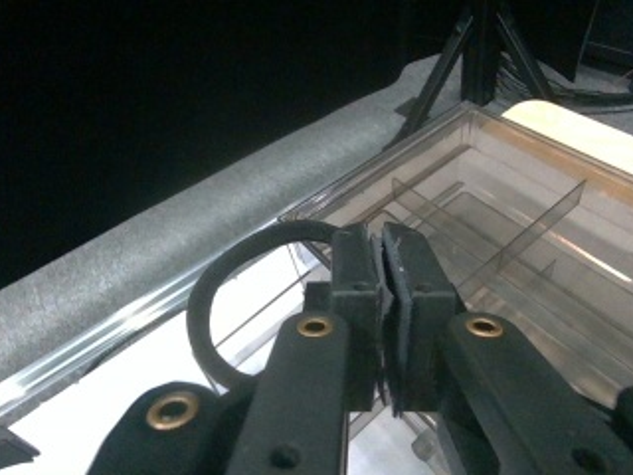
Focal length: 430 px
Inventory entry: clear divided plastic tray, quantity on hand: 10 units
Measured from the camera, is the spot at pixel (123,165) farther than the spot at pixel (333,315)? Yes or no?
yes
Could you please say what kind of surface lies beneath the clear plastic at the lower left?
A bright white surface
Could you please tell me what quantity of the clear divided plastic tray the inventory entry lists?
The inventory entry lists 10 units on hand.
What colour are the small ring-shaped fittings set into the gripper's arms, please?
Brass or gold
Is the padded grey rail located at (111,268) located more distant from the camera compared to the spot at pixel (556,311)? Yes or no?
yes
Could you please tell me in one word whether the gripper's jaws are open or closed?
Closed
